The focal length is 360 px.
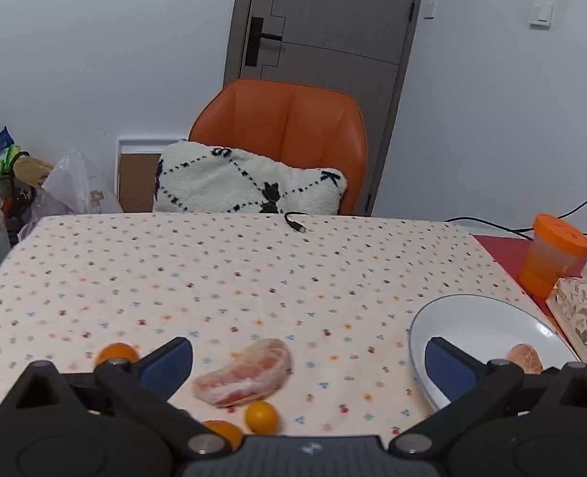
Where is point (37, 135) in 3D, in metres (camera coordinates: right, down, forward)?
(-1.258, -0.521, 1.348)

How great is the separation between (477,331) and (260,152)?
74.2cm

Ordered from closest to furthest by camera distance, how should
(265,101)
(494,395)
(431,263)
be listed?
1. (494,395)
2. (431,263)
3. (265,101)

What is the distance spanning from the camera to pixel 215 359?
28.0 centimetres

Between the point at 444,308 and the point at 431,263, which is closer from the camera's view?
the point at 444,308

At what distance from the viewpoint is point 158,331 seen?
0.973 ft

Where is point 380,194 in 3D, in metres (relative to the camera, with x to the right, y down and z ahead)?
(0.469, -0.242, 1.881)

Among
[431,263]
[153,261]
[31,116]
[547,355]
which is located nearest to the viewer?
[547,355]

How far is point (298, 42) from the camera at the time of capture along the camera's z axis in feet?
4.727

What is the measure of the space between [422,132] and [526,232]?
96.9cm

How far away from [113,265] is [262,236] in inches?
7.74

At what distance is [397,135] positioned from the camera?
5.579ft

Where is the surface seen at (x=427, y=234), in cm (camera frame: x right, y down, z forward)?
(21.4, -0.7, 54.0)

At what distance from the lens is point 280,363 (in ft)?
0.868

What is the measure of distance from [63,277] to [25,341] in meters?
0.101

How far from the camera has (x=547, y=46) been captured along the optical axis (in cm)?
76.6

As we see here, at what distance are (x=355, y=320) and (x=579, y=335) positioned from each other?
0.301 m

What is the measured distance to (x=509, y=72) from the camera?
0.951m

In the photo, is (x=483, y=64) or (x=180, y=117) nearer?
(x=483, y=64)

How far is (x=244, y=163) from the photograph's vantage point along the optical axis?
2.720 ft

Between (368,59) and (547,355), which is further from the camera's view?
(368,59)

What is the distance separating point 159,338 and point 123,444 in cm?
25.7

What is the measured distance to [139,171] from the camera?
4.864 ft
